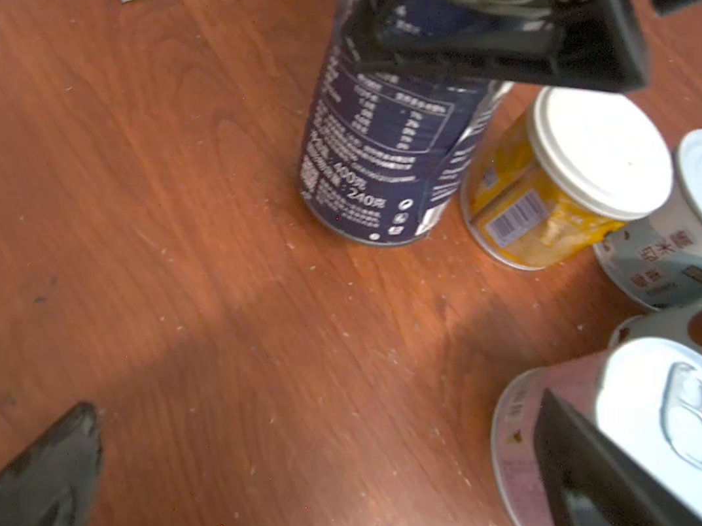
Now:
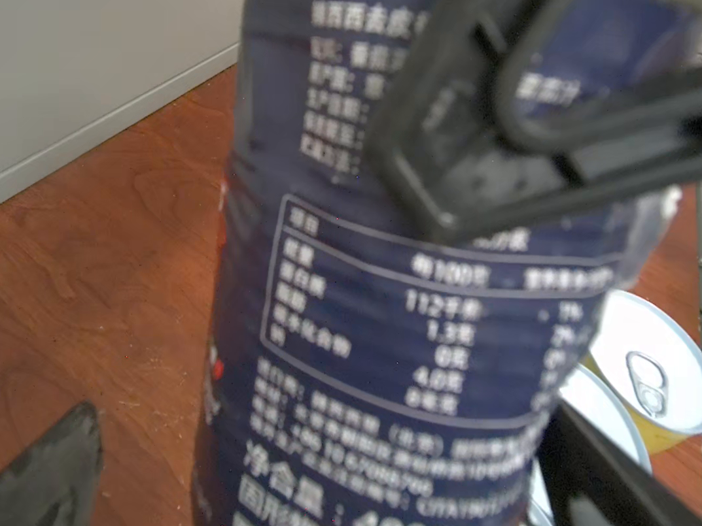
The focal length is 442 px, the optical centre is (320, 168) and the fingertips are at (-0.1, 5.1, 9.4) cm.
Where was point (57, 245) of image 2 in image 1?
[267, 29]
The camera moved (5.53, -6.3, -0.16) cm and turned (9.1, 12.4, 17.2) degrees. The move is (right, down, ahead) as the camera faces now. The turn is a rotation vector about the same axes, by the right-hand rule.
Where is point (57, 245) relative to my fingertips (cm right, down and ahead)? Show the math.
Match in image 1: (267, 29)
Lens distortion: small, but non-square pixels can throw off triangulation
Depth: about 28.1 cm
Right of the camera: about -16.7 cm
Down from the camera: about 4.6 cm
Offset = (right, down, depth) - fingertips = (-16.7, 4.6, 28.1) - (-0.1, 5.1, 9.4) = (-16.6, -0.5, 18.7) cm
Between the fingers? no
